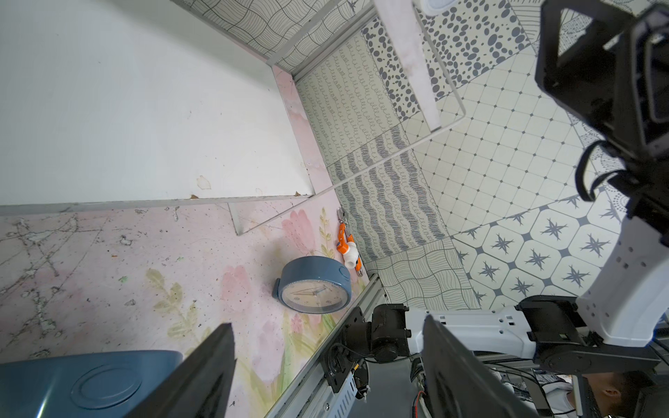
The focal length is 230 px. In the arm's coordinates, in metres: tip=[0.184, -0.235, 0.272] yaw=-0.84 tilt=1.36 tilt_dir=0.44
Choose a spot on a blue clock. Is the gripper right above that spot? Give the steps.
Blue clock: pixel (312, 288)
Going straight down, the gripper lands at: (198, 367)
Error right in the picture ≈ 0.193 m
Error up in the picture ≈ 0.137 m
Picture right, in the arm's axes = (cos(yaw), sin(yaw)) = (cos(-0.84), sin(-0.84)) = (0.667, -0.745)
Picture up, in the arm's axes = (-sin(yaw), cos(yaw)) = (0.745, 0.667)
Move = error right × picture right + error up × picture up = 0.193 × (0.667, -0.745) + 0.137 × (0.745, 0.667) = (0.231, -0.052) m
Target = tip + move = (0.184, -0.235) + (0.231, -0.052) = (0.415, -0.287) m
Length of the move = √(0.231² + (-0.052)²) = 0.237 m
Lined up (within 0.02 m)? 0.237 ≥ 0.02, so no
